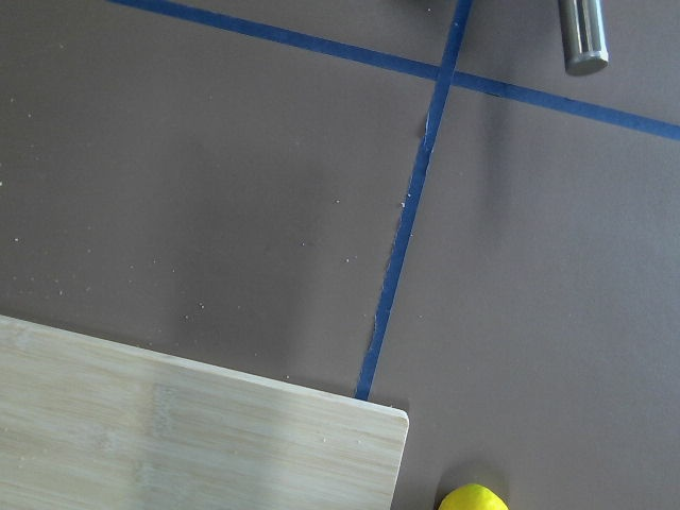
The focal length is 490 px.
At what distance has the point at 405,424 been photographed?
346 millimetres

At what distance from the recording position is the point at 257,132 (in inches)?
13.86

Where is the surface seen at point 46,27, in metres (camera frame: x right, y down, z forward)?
(-0.215, -0.165, 0.355)

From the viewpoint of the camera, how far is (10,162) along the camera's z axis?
0.360 metres

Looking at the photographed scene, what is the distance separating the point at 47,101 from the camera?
35.7 cm

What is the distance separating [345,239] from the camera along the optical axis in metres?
0.352

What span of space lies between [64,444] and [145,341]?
9.1 centimetres

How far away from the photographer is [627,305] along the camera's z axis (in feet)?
1.137

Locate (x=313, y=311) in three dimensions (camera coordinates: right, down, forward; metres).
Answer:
(-0.020, 0.042, 0.355)

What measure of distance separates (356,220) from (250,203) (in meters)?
0.078

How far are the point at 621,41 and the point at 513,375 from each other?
0.806ft

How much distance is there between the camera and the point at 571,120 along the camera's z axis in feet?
1.127

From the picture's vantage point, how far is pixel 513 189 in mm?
346

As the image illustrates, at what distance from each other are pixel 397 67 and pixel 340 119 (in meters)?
0.054

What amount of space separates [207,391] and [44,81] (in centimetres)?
25.5

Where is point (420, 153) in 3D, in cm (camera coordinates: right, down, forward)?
(5.6, -7.1, 34.8)

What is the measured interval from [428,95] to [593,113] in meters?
0.115

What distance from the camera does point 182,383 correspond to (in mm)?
346
